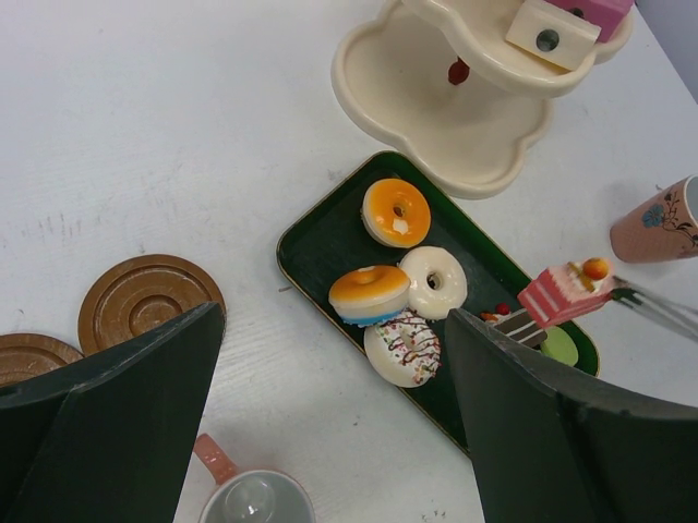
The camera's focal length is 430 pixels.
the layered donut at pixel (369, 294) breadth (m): 0.065
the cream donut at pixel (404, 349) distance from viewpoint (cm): 34.2
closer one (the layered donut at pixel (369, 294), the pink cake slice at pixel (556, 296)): pink cake slice
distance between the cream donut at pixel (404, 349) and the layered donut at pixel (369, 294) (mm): 52
